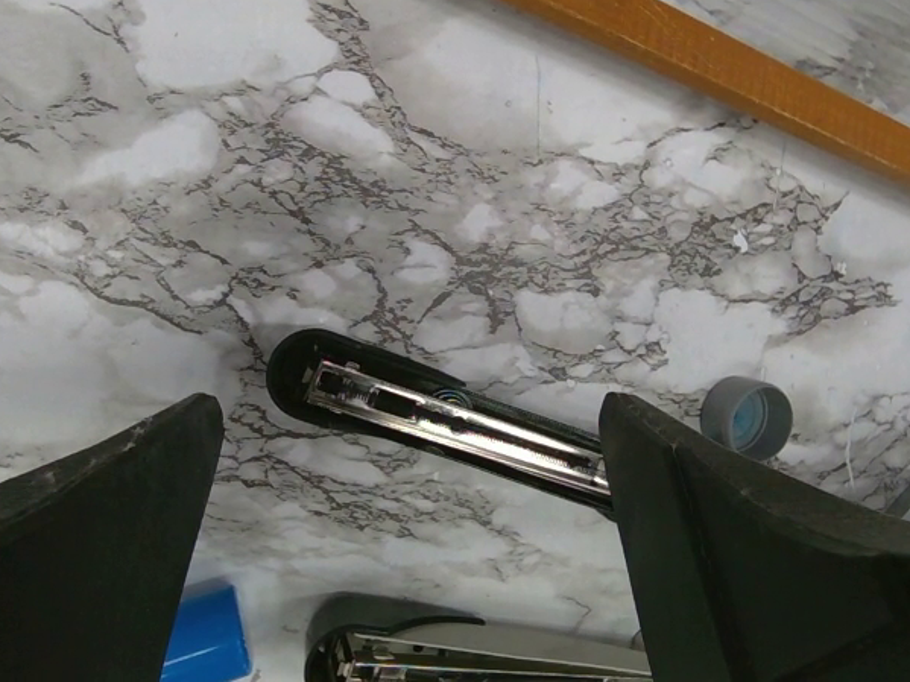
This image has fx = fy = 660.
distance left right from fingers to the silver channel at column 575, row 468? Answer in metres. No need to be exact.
Right 0.05 metres
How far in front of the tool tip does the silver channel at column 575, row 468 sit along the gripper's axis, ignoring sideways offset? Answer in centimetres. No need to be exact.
2 centimetres
